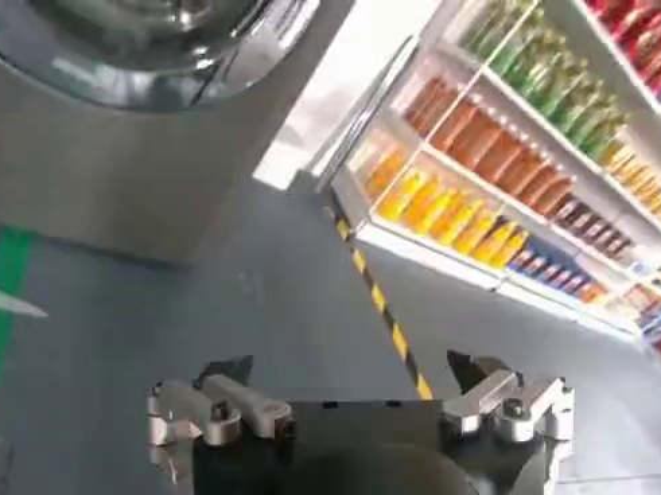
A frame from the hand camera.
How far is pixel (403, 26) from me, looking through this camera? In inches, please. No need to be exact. 58
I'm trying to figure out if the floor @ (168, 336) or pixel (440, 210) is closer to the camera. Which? floor @ (168, 336)
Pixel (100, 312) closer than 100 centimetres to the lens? Yes.
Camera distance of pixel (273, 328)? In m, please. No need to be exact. 1.05
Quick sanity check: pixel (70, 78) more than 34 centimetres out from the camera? Yes.
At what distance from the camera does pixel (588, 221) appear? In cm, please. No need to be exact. 214
